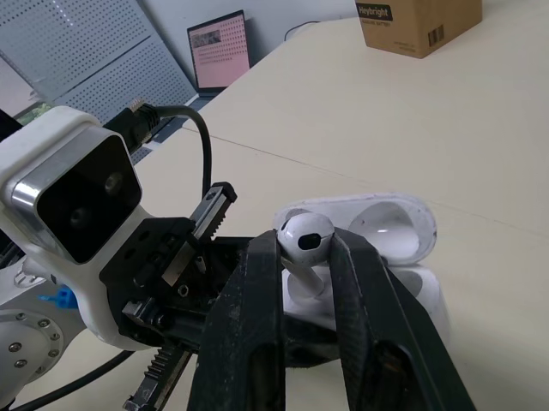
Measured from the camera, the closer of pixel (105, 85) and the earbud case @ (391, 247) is the earbud case @ (391, 247).
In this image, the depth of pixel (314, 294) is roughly 0.105m.
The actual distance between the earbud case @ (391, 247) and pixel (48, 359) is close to 0.227m.
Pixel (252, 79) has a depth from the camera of 0.704m.
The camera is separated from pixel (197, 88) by 1.177m.
